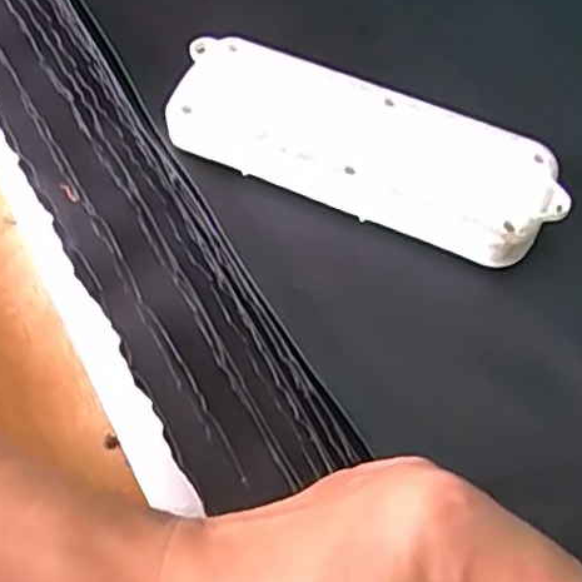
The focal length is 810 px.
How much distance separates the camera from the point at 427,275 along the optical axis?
31.2 centimetres

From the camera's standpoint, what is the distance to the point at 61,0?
16.22 inches

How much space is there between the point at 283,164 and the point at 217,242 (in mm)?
42

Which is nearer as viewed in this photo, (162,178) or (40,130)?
(162,178)

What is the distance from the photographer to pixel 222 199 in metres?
0.340

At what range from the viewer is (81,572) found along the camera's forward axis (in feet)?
0.632

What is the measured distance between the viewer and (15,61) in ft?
1.385

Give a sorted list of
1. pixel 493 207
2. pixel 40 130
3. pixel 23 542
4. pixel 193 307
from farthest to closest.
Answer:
pixel 40 130 > pixel 193 307 > pixel 493 207 > pixel 23 542

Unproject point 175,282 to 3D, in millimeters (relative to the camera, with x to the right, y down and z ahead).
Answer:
(-48, -4, 345)

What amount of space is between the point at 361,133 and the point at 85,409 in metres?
0.180

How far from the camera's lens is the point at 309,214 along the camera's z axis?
33.2 cm

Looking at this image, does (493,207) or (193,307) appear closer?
(493,207)

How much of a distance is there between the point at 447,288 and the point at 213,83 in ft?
0.428

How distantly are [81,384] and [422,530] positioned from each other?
0.769 ft

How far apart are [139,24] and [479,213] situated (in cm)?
19.3

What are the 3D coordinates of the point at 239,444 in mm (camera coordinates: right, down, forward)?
(-19, 58, 307)

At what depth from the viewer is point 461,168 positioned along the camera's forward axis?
1.024 ft

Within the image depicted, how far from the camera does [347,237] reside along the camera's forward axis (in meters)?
0.324

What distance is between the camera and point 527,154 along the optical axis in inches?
12.50

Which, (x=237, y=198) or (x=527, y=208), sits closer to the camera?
(x=527, y=208)

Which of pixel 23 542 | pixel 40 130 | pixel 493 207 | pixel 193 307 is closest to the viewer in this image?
pixel 23 542

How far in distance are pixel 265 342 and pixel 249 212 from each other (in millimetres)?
57

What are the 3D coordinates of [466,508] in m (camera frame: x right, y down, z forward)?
(0.042, 0.052, 0.193)
